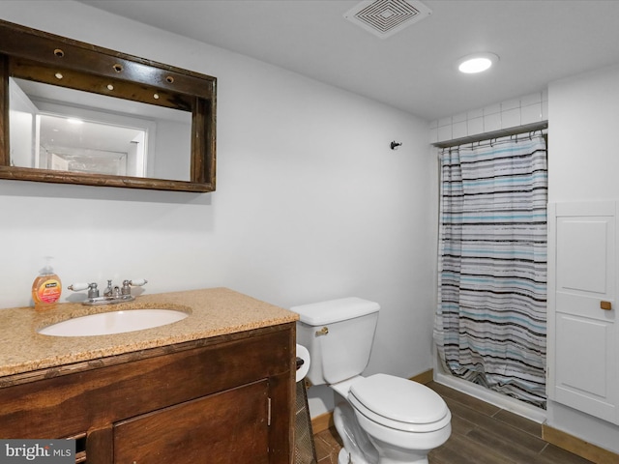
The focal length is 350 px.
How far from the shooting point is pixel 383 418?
59.9 inches

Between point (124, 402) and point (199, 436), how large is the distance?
0.83ft

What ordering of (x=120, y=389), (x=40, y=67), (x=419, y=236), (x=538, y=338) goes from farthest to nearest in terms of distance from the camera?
(x=419, y=236) → (x=538, y=338) → (x=40, y=67) → (x=120, y=389)

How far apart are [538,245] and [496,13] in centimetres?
142

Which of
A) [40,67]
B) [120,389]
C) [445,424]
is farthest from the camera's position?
[445,424]

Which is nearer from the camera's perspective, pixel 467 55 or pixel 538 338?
pixel 467 55

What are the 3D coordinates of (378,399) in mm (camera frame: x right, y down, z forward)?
(318, 772, 1618)

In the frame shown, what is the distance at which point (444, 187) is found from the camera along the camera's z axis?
277cm

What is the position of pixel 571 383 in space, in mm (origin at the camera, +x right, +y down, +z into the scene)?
(1475, 853, 1983)

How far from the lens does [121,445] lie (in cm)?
89

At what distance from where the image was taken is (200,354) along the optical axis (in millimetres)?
998

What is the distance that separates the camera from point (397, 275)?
2586 mm

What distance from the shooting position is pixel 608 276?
6.10ft

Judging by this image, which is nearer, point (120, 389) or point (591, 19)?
point (120, 389)

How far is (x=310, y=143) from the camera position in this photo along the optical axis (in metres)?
2.06

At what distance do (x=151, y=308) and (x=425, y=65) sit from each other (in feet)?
5.83

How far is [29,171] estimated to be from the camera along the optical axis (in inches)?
47.3

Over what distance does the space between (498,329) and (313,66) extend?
81.9 inches

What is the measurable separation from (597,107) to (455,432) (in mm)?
2023

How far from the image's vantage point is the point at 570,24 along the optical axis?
1493 mm

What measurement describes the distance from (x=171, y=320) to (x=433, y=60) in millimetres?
1754

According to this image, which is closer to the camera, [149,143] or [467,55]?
[149,143]

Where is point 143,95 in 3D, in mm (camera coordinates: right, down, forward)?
(-690, -569, 1463)
